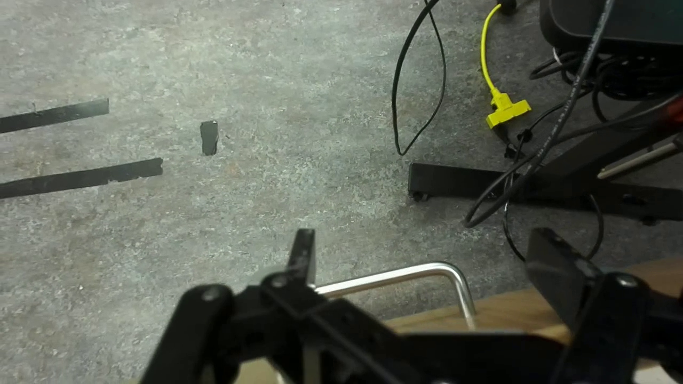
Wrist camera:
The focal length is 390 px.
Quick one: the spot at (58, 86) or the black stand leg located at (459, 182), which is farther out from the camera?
It's the spot at (58, 86).
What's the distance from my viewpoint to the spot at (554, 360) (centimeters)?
Roughly 8.6 cm from the viewpoint.
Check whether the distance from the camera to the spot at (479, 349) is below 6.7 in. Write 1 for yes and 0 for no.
1
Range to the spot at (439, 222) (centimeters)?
Estimated at 95.8 cm.
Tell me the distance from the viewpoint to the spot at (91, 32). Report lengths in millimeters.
The depth is 1151 mm.
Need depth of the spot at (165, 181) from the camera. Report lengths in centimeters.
102.6 cm, roughly.
